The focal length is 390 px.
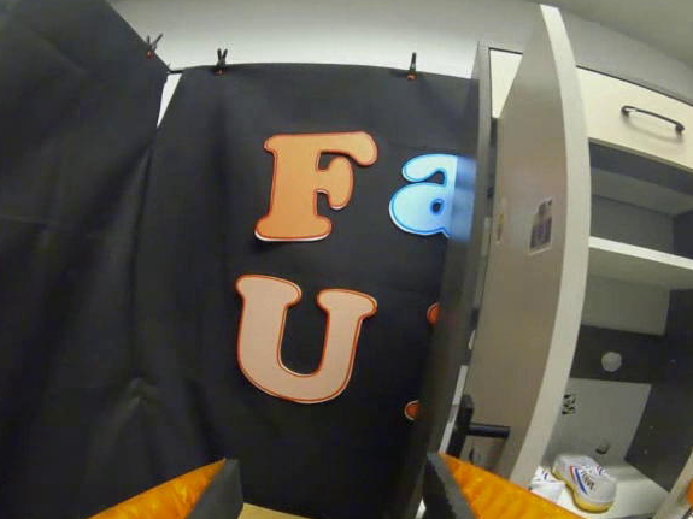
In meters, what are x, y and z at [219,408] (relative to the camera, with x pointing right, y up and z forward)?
(-0.325, -0.433, 0.883)

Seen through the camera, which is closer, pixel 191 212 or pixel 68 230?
pixel 68 230

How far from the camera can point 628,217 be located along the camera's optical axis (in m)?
0.696

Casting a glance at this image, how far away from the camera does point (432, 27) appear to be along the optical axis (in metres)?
1.105

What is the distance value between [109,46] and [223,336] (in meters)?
0.887

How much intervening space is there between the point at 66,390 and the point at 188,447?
0.381 meters

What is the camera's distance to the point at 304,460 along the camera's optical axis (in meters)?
0.852

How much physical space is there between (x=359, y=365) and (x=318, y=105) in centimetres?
75.4

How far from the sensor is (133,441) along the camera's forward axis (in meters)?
0.779

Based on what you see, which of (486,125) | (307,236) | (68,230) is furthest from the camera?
(307,236)

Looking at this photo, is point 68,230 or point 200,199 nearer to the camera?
point 68,230

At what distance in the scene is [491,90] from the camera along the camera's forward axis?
0.480m

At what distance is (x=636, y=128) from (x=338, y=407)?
0.903 meters

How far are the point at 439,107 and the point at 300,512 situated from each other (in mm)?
1295

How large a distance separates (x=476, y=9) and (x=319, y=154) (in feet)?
3.300

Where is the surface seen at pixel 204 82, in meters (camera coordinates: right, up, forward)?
(-0.399, 0.587, 0.948)

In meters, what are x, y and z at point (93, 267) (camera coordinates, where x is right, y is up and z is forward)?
(-0.574, -0.011, 0.741)

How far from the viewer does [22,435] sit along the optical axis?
1.525ft

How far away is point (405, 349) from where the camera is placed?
33.24 inches

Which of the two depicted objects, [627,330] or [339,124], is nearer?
[627,330]

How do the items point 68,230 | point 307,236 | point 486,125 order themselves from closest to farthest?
point 486,125 → point 68,230 → point 307,236

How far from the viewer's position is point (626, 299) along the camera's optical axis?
0.669m

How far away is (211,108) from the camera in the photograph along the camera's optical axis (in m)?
0.948
